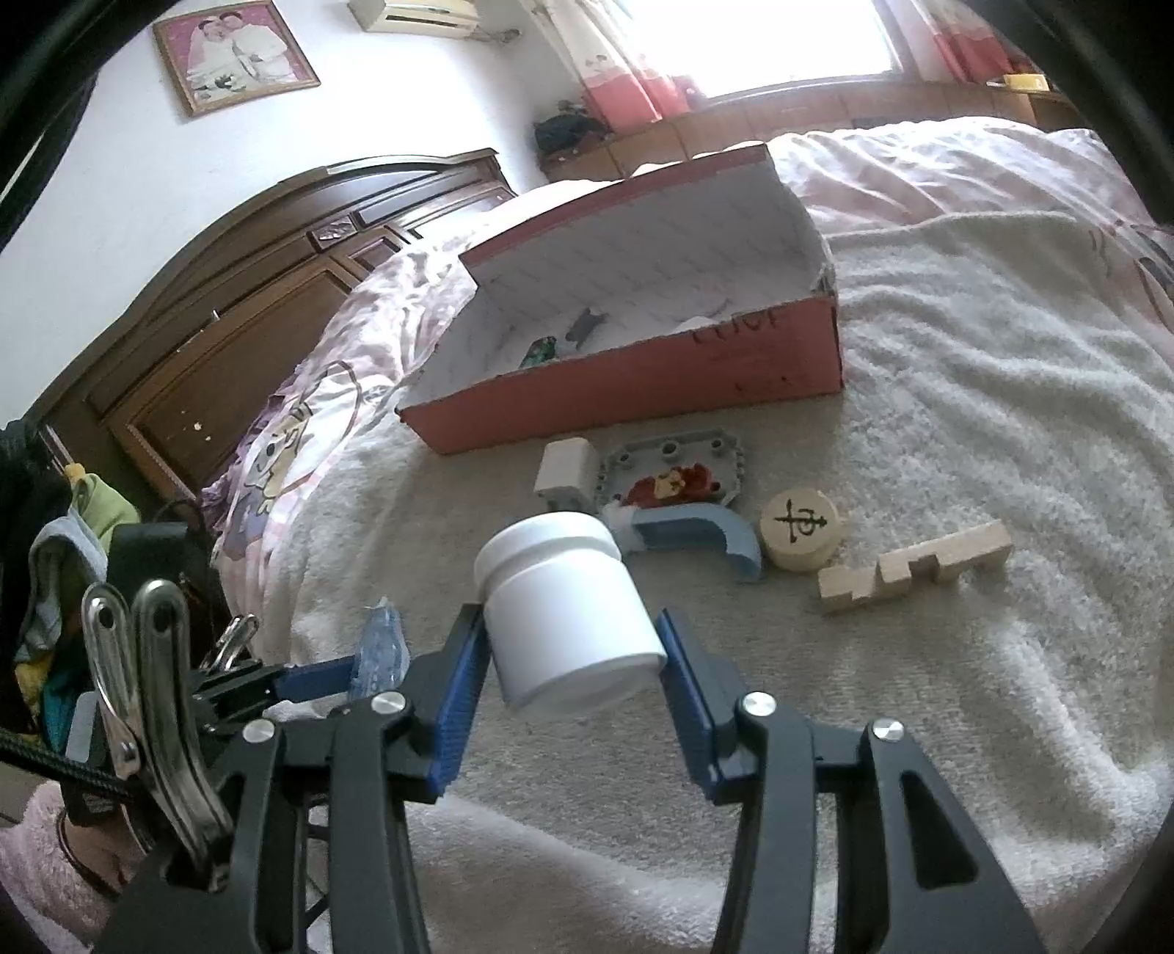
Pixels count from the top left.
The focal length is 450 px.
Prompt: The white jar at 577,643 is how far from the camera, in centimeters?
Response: Approximately 9.1cm.

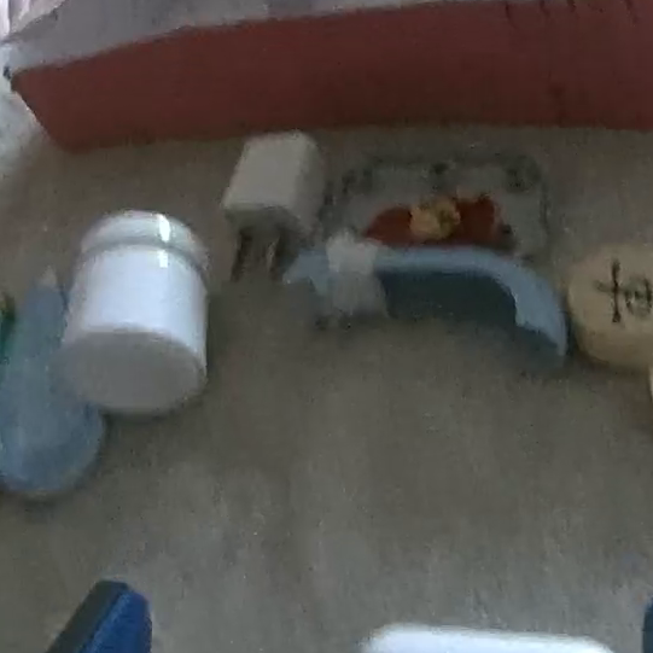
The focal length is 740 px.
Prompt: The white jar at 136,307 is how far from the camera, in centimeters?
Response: Approximately 18.0cm.

